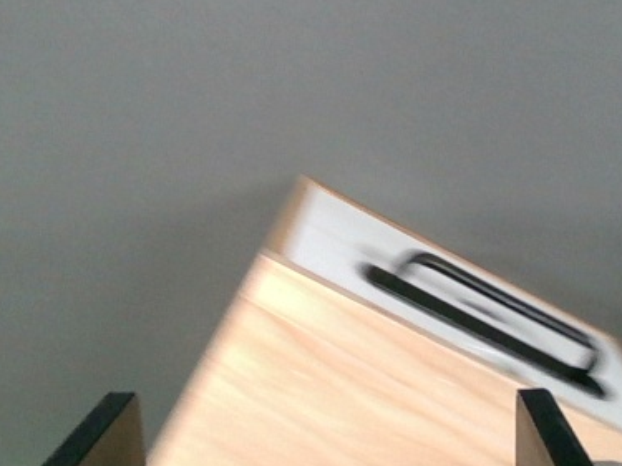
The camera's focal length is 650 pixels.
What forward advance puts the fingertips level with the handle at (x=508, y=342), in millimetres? It's 288 mm.
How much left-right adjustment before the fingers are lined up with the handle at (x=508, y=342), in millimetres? Looks like 107 mm right.
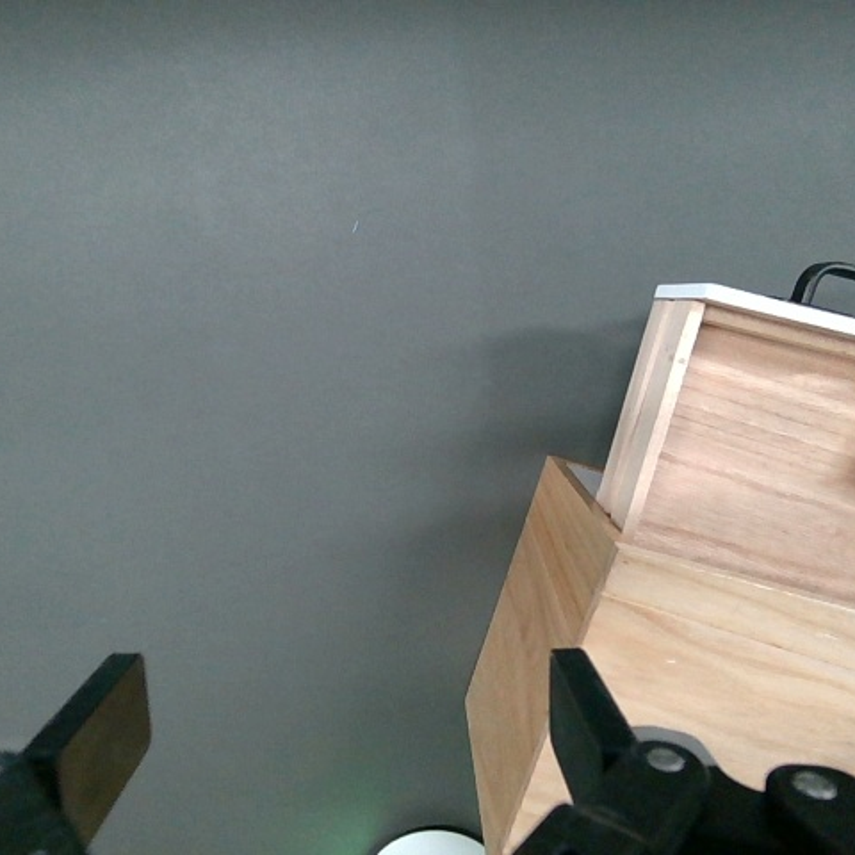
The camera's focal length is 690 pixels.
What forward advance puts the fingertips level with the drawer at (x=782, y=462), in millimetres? It's 320 mm.
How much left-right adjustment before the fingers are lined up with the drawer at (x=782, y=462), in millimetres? Looks like 281 mm right.
